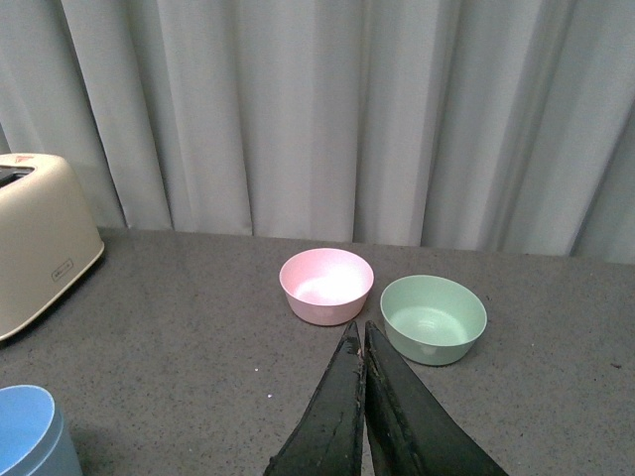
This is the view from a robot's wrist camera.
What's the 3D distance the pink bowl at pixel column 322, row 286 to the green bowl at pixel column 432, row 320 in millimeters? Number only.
153

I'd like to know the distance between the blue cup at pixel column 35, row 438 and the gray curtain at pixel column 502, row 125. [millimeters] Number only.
618

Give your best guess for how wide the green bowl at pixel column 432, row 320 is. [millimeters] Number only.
114

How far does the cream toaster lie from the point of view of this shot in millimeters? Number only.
503

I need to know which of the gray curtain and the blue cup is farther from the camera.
gray curtain

